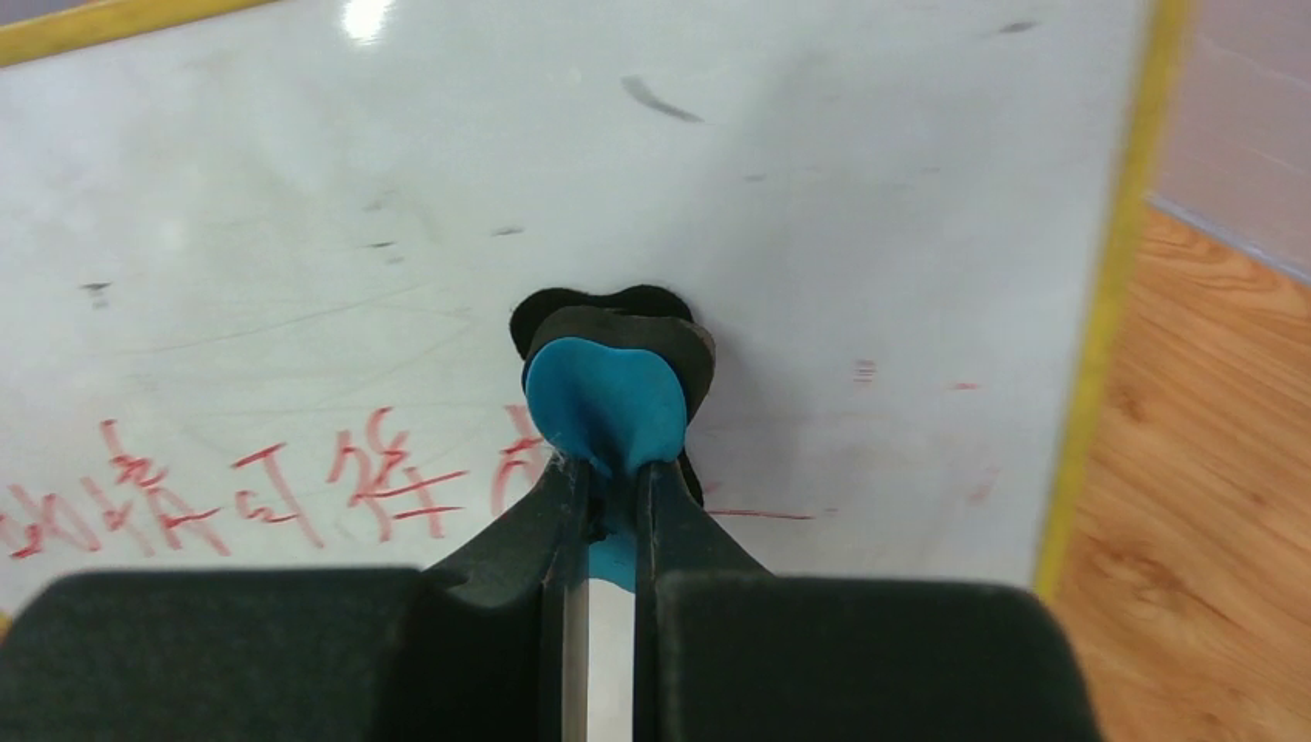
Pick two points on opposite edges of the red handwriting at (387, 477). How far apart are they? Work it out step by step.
Real size ≈ 3.3 cm
Edge pixels: (337, 436), (440, 520)
Size in the image = sqrt((440 - 337)^2 + (520 - 436)^2) = 133 px
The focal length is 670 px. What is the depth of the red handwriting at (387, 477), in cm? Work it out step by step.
Depth = focal length * real size / size in the image = 670 * 3.3 / 133 = 16.6 cm
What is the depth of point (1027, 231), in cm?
12.2
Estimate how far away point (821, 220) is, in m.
0.12
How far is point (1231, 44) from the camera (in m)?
0.23
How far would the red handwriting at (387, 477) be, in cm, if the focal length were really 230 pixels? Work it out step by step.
Depth = focal length * real size / size in the image = 230 * 3.3 / 133 = 5.7 cm
